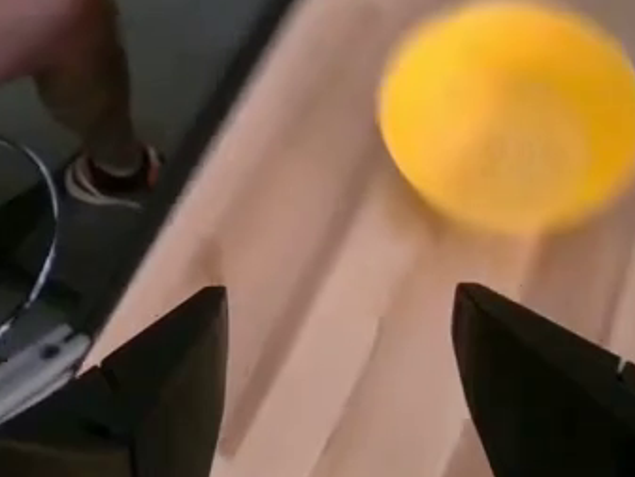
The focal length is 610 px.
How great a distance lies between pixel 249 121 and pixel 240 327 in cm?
12.0

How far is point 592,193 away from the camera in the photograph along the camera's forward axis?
27.7 cm

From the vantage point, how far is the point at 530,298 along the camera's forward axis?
0.300 meters

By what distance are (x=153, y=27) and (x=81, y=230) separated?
54.2cm

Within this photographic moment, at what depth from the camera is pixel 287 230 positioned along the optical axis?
327 mm

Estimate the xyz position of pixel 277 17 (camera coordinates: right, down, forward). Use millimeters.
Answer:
(-25, -138, 375)

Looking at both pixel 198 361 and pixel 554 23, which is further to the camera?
pixel 554 23

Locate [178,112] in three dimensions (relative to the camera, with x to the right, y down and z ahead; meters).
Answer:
(-0.309, -0.279, 1.324)

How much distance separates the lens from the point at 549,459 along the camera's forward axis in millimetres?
77

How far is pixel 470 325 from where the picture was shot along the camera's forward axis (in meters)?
0.100

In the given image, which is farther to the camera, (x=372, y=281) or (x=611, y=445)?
(x=372, y=281)

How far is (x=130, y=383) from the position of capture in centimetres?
6.9

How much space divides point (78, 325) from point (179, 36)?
3.975ft

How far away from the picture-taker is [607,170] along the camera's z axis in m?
0.284

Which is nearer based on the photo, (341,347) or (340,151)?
(341,347)

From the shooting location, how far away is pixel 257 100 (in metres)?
0.357

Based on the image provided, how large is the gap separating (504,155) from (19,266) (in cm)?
109.5

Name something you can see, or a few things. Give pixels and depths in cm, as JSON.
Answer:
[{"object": "yellow bowl", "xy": [515, 110], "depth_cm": 33.0}]
